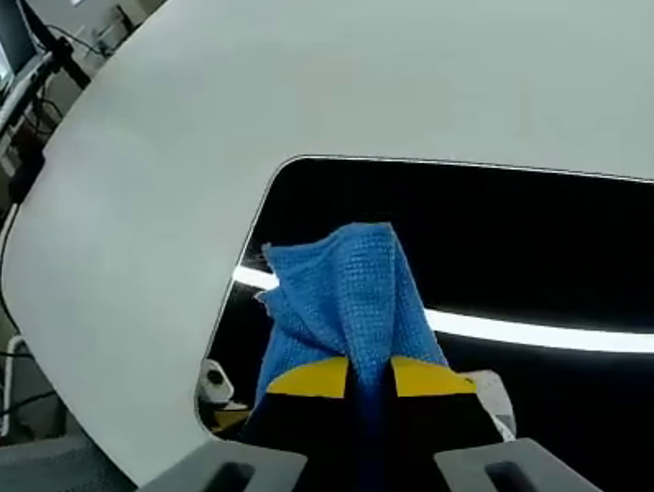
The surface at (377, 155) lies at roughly 18.3 centimetres from the camera.
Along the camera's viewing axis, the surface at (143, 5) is 336.2 centimetres out.
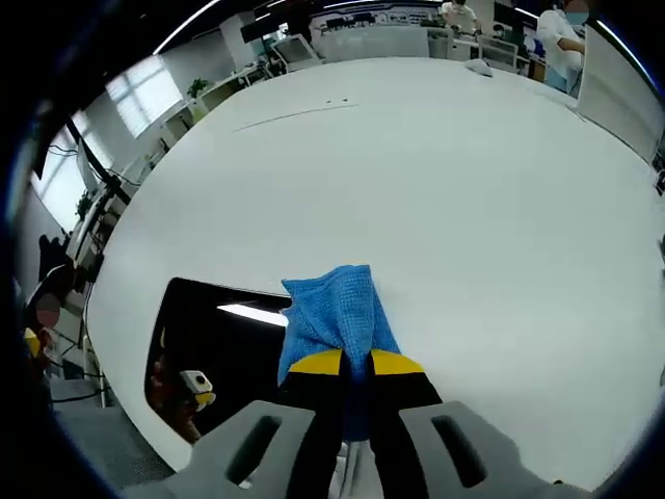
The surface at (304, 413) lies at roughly 5.5 centimetres from the camera.
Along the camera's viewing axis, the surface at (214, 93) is 254.3 centimetres out.
